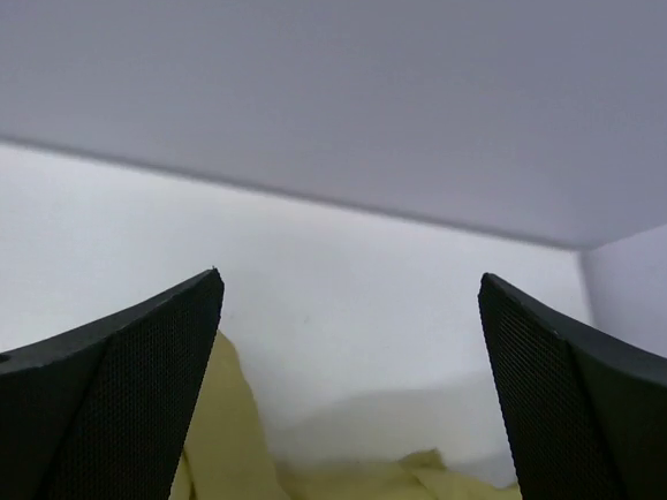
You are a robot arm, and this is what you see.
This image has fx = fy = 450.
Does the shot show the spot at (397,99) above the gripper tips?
Yes.
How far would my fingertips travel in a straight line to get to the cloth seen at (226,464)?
I estimate 32.5 centimeters.
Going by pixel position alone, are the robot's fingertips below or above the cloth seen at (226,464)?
In the 2D image, the robot's fingertips are above the cloth seen at (226,464).
